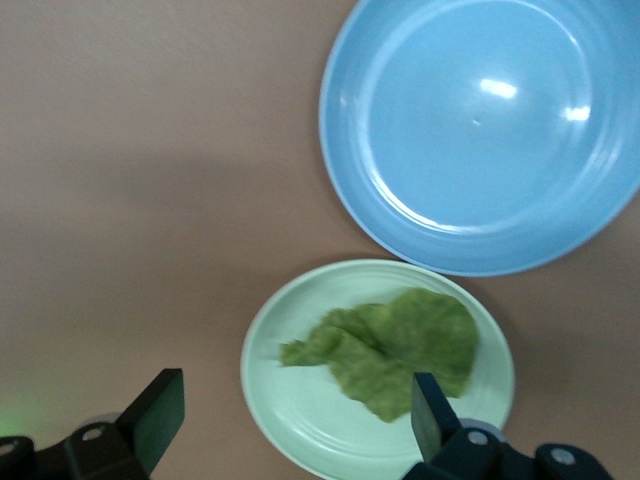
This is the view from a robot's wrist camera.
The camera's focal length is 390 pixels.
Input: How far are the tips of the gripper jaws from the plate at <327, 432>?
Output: about 18.0 cm
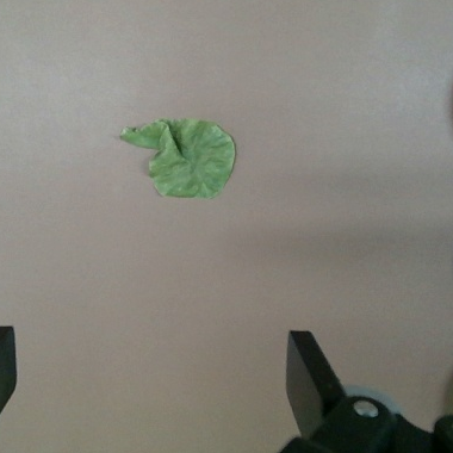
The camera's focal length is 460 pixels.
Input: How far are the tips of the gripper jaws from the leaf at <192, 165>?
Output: about 44.4 cm
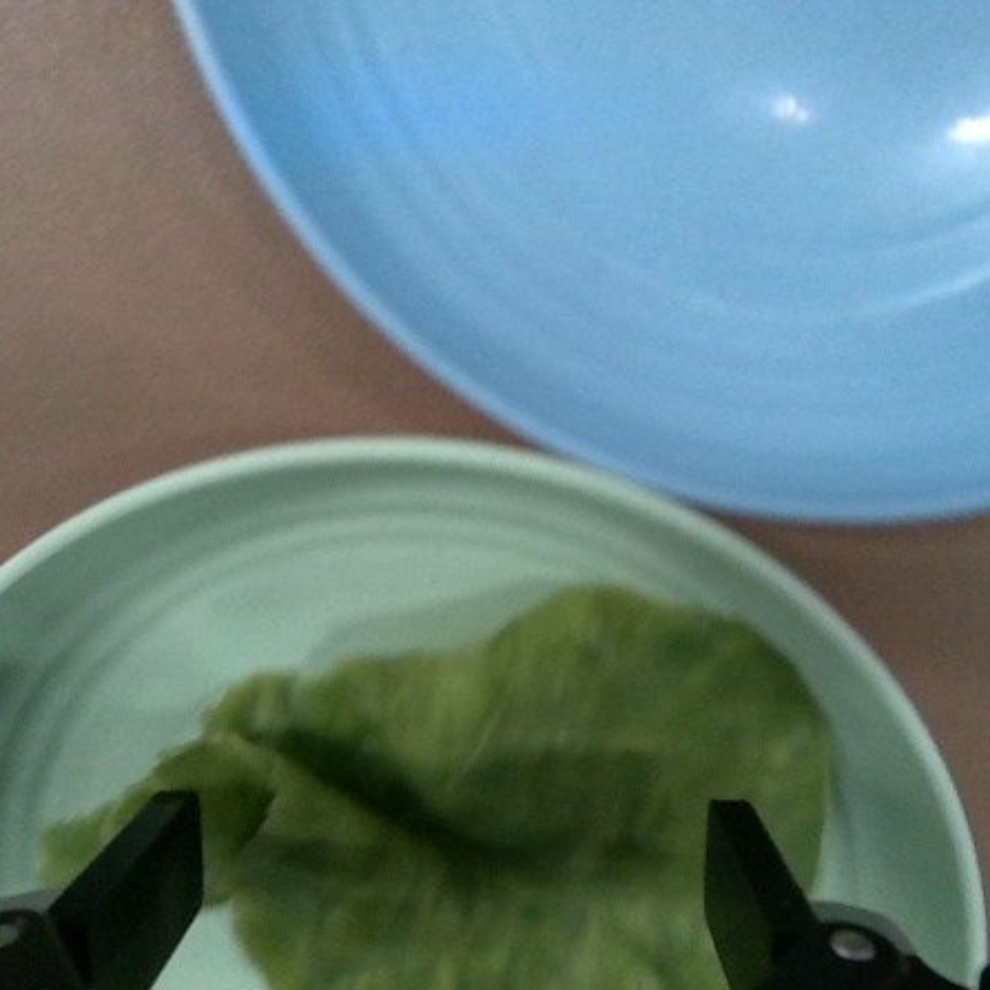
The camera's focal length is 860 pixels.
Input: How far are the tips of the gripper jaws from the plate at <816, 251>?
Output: about 12.2 cm
